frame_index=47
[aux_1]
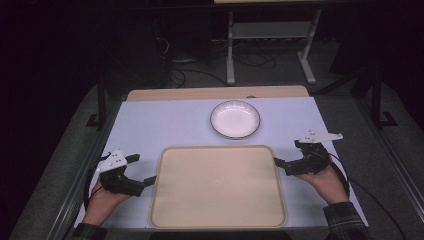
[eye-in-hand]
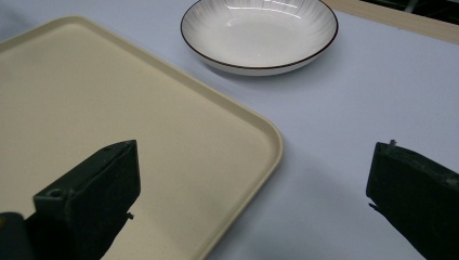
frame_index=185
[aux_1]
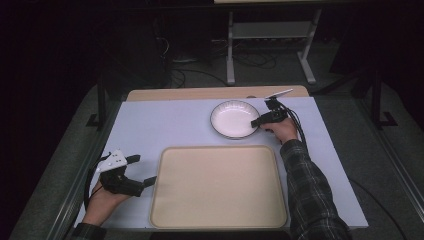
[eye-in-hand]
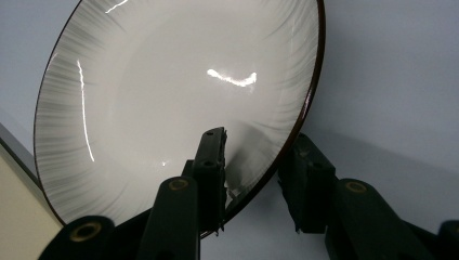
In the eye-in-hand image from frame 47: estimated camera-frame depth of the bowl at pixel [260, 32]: 306 mm
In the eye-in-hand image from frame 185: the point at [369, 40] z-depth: 110 mm
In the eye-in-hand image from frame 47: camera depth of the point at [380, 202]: 84 mm
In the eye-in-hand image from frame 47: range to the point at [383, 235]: 159 mm
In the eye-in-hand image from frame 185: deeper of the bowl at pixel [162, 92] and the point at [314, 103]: The bowl at pixel [162, 92]
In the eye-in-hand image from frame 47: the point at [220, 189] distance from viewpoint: 184 mm
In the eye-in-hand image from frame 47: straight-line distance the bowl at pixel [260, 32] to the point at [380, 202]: 270 mm
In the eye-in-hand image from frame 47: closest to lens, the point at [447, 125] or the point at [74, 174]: The point at [74, 174]
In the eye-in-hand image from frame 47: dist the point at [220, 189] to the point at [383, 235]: 118 mm
